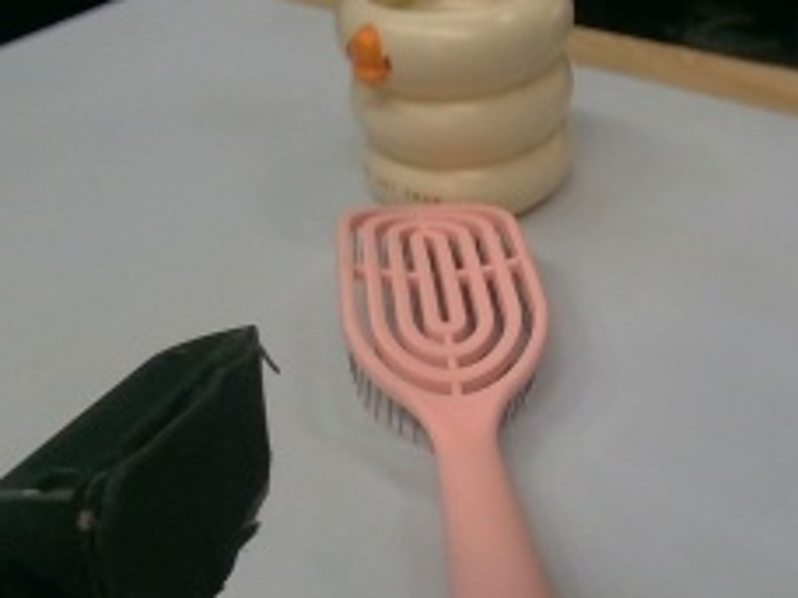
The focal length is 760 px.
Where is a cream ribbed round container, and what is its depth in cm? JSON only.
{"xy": [474, 54], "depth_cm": 29.7}
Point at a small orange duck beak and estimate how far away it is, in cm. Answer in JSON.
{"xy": [365, 43], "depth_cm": 29.8}
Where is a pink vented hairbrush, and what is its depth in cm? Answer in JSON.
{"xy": [442, 292], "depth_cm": 27.7}
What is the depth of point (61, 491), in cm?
6.0
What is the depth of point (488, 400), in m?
0.245
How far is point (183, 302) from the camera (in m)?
0.329
